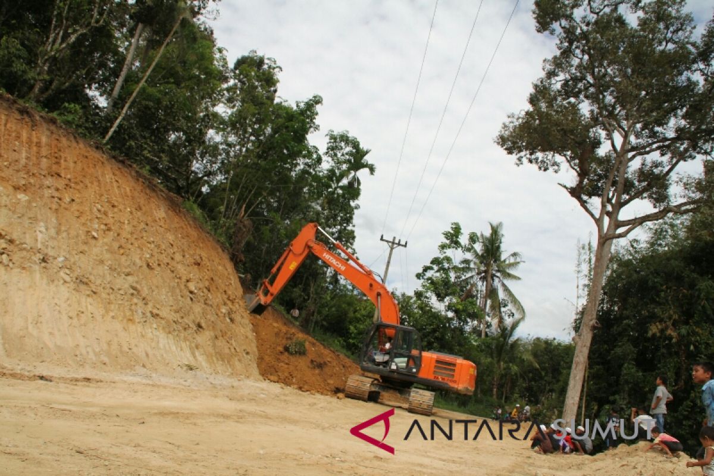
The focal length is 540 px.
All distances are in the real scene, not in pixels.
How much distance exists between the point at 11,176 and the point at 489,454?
11101mm

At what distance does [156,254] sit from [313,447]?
9416mm

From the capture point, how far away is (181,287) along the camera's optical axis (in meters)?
14.8

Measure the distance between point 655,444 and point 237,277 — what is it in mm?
15104

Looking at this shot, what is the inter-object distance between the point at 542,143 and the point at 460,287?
18021mm

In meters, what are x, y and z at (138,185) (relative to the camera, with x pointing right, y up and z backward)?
(-6.34, 1.51, -15.72)

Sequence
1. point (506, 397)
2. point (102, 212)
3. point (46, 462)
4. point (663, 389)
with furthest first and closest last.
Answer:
1. point (506, 397)
2. point (102, 212)
3. point (663, 389)
4. point (46, 462)

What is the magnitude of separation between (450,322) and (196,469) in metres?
26.9

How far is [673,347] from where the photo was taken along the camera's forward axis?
1638 cm

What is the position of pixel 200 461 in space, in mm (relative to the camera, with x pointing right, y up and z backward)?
(-1456, -2083, -5043)

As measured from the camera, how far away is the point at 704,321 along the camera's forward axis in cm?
1605

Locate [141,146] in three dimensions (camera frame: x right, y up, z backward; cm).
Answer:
(-818, 347, -2056)

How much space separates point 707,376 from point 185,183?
75.4 feet

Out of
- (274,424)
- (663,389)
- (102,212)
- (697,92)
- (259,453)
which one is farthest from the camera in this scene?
(697,92)

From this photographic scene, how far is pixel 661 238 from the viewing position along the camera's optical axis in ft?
64.5

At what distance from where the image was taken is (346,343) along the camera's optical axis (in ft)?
105

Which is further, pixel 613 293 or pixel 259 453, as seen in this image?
pixel 613 293

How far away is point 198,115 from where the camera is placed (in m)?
24.8

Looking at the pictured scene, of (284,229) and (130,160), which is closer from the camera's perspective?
(130,160)

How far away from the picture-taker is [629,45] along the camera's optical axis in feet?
57.0

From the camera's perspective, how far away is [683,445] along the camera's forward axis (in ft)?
49.8

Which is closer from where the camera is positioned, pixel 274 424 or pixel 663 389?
pixel 274 424

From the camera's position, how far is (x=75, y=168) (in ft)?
44.5
